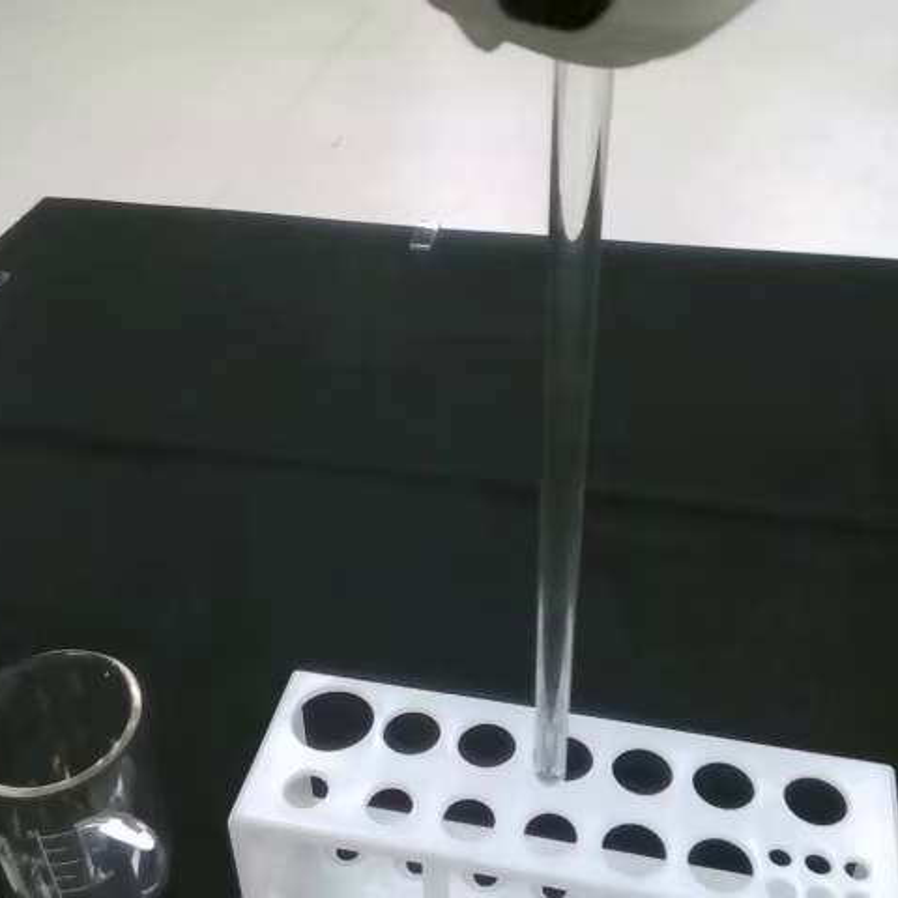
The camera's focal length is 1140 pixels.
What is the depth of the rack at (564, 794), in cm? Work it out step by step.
Physical size ≈ 23.5 cm
Edge pixels: (244, 784), (895, 784)
Size in the image = 895 - 244 = 651 px
Distance from the camera = focal length · physical size / size in the image = 1140 · 23.5 / 651 = 41.2 cm
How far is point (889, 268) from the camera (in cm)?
89.9
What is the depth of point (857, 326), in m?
0.829
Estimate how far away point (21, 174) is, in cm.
106.4
